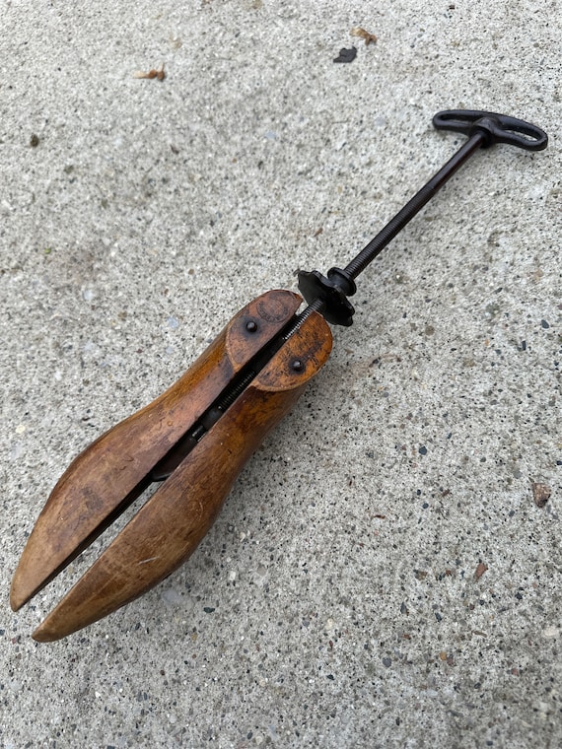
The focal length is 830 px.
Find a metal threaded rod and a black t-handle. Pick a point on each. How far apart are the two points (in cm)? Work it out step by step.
Metal threaded rod: pixel (413, 206), depth ~ 53.4 cm
Black t-handle: pixel (493, 128), depth ~ 55.6 cm
Offset across the image ~ 8.0 cm
Depth offset = 55.6 - 53.4 = 2.2 cm
Distance = sqrt(offset across the image**2 + depth offset**2) = sqrt(8.0**2 + 2.2**2) = 8.3 cm
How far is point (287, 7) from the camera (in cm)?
64.1
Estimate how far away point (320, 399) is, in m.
0.532
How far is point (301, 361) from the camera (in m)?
0.463
